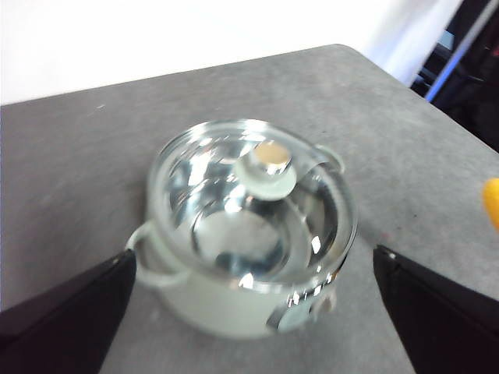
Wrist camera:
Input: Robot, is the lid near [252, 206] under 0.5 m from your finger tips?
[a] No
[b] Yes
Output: [b] Yes
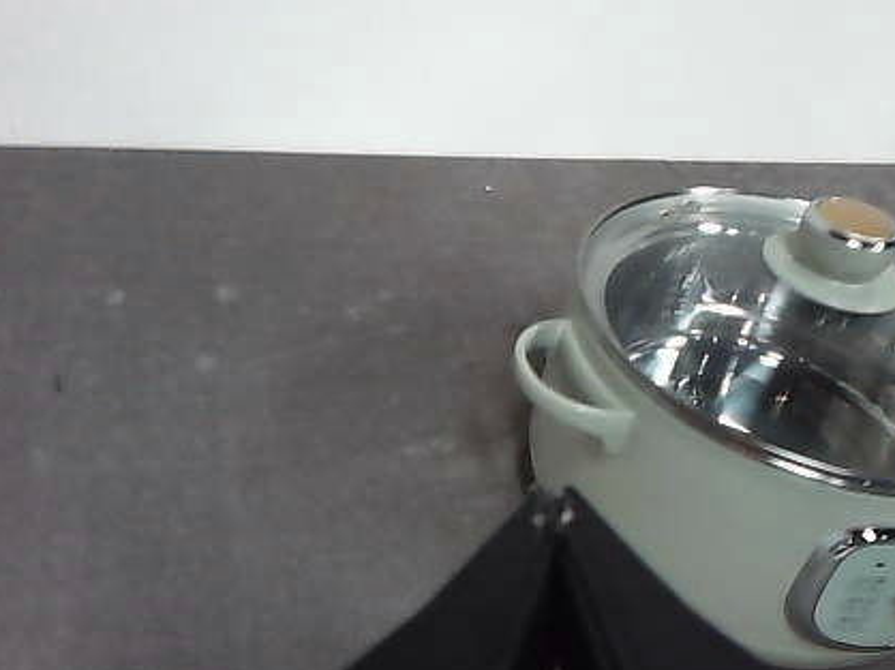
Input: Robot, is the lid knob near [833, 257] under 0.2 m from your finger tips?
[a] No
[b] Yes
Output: [a] No
